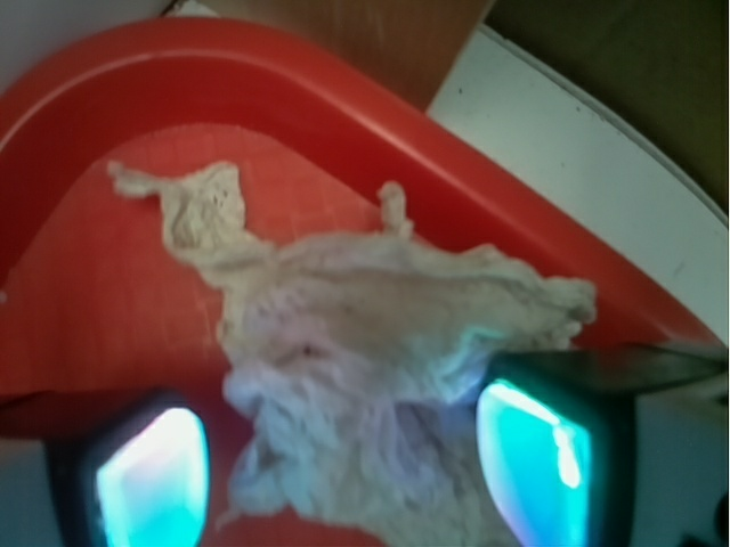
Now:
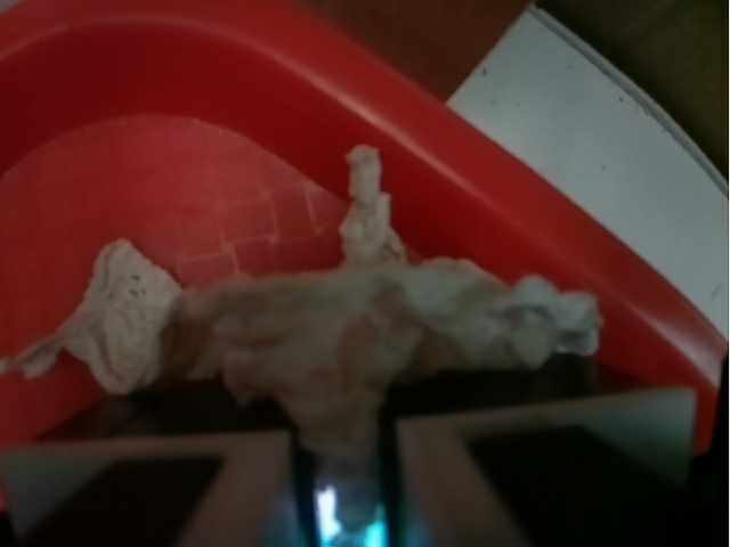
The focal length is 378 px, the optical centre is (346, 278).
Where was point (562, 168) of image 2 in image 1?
[528, 164]
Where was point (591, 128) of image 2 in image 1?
[552, 132]
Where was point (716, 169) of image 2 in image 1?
[674, 163]
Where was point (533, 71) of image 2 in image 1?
[501, 89]
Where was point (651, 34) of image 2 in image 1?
[598, 53]
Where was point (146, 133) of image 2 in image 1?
[200, 137]
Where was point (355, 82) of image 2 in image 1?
[355, 95]
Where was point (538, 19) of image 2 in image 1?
[505, 48]
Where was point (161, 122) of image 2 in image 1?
[211, 129]
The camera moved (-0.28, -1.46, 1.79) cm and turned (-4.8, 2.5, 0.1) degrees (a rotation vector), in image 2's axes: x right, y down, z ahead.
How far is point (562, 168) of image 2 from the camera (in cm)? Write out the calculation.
Same point in image 1: (528, 164)
Lens distortion: too large to triangulate
Depth by eye ≈ 7.8 cm
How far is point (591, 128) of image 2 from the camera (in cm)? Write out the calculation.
Same point in image 1: (552, 132)
Lens distortion: too large to triangulate
Depth by eye ≈ 8.0 cm
